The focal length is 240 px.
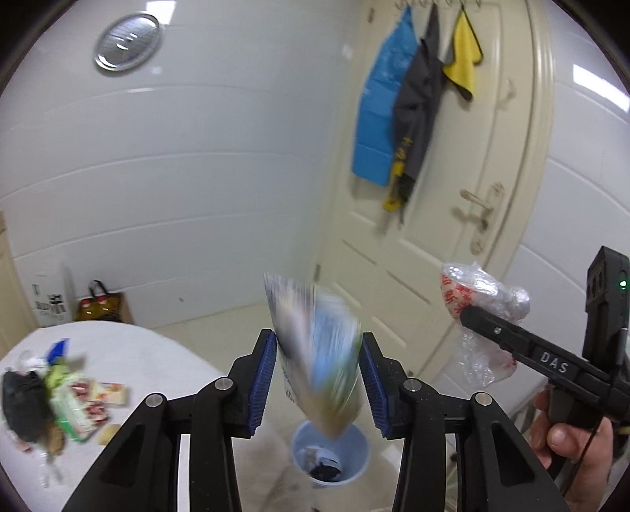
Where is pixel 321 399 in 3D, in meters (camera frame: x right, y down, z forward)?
(0.004, 0.059, 0.095)

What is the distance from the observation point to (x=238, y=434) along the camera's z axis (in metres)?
0.060

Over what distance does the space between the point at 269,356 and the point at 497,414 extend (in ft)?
0.296

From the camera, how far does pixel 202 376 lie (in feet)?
1.024

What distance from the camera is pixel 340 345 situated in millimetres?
101

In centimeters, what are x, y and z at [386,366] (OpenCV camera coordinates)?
(2.8, 4.0, 8.5)

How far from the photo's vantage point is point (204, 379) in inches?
12.16

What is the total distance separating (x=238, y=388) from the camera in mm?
73

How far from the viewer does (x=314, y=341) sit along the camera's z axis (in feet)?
0.334

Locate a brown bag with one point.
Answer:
[100,309]

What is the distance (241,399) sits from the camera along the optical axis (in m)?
0.068

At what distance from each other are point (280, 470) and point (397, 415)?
254 millimetres

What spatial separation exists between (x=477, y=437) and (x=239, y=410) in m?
0.074

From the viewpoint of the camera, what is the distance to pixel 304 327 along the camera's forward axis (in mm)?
105

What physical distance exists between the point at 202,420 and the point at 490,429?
8.5cm

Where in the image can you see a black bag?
[24,406]

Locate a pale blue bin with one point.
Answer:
(363, 453)

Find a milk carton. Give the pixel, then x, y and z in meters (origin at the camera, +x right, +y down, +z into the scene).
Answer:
(321, 370), at (0.004, 0.045, 0.096)

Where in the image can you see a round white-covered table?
(158, 355)

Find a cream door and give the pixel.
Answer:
(453, 244)
